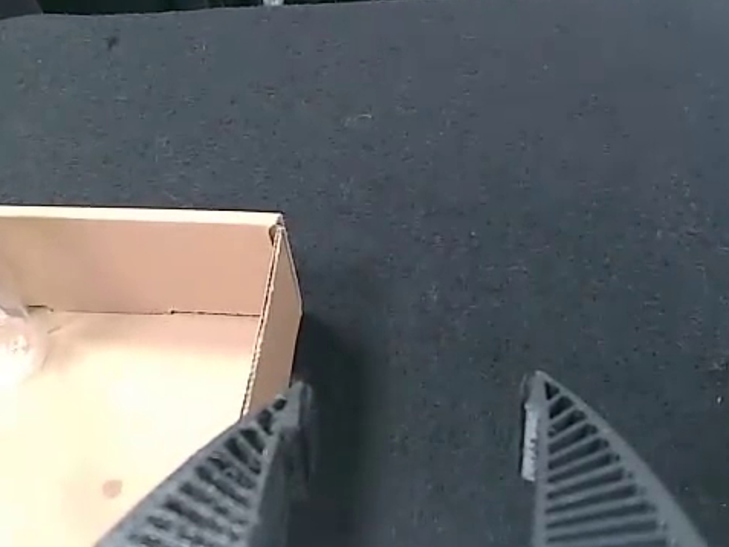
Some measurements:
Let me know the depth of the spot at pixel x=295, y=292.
Its depth is about 26.1 cm.

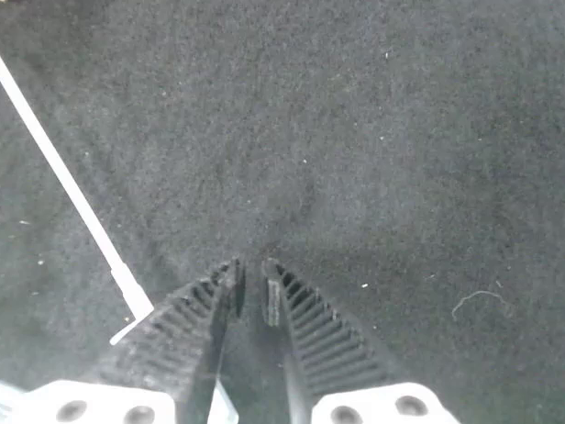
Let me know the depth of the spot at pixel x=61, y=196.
Its depth is about 14.9 cm.

